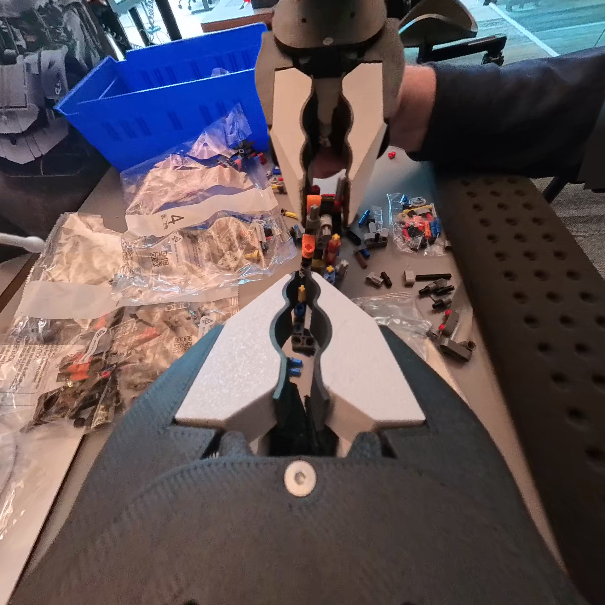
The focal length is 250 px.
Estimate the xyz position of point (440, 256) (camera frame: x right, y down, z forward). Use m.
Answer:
(0.139, -0.046, 0.256)

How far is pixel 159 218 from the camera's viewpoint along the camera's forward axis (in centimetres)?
31.3

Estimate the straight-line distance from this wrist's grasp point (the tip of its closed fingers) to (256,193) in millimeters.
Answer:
228

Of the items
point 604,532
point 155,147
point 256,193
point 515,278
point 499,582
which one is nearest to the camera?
point 499,582

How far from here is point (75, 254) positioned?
285 mm

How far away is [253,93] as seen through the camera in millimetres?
331

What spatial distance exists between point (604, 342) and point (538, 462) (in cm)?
9.7

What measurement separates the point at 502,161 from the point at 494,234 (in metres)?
0.100

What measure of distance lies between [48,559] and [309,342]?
0.126 m

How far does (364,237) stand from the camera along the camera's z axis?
27.5 cm

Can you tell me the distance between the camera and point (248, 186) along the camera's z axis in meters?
0.338

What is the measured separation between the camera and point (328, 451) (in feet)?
0.582

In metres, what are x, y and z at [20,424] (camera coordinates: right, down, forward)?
(-0.224, 0.097, 0.202)

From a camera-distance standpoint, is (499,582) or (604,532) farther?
(604,532)

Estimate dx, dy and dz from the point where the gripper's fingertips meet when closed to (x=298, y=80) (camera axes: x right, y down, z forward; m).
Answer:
(-0.003, -0.125, 0.010)

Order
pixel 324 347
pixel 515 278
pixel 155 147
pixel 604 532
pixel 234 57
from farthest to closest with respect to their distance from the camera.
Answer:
pixel 234 57, pixel 155 147, pixel 515 278, pixel 604 532, pixel 324 347

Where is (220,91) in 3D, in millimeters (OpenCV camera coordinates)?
(-105, -271, 327)

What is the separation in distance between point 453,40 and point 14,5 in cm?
57.2

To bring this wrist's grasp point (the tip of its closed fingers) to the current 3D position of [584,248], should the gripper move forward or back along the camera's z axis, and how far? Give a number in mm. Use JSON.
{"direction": "forward", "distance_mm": 916}

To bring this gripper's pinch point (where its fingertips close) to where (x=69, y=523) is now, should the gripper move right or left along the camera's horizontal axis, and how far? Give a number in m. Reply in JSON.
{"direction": "left", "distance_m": 0.043}

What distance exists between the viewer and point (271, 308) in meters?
0.104

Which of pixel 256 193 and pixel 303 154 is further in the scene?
pixel 256 193

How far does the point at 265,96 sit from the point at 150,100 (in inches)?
10.69

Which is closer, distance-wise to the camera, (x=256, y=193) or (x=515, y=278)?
(x=515, y=278)

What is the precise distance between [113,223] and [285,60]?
1.048 ft

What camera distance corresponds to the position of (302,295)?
5.50 inches

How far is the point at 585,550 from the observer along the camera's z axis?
131 millimetres
